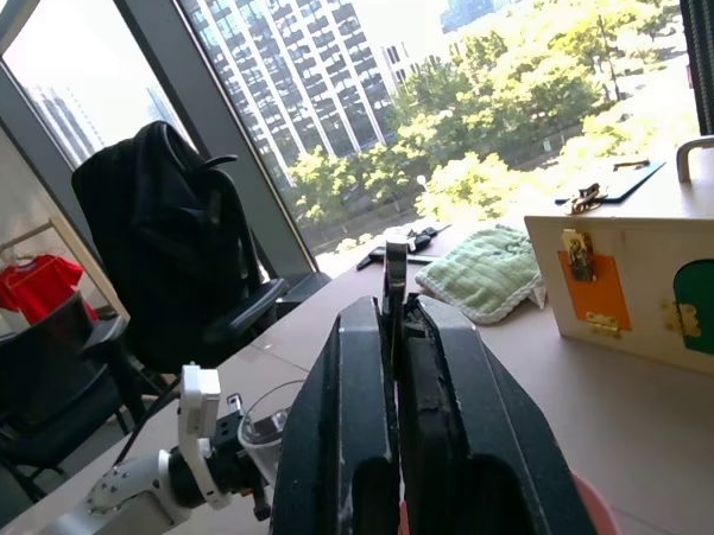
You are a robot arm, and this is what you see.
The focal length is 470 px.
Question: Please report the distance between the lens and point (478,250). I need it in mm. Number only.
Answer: 577

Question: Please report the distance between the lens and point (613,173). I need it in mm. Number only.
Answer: 375

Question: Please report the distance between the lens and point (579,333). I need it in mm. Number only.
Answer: 428

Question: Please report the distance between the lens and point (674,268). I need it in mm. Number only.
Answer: 312

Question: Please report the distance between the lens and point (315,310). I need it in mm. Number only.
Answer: 757

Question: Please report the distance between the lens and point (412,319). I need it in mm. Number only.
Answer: 84

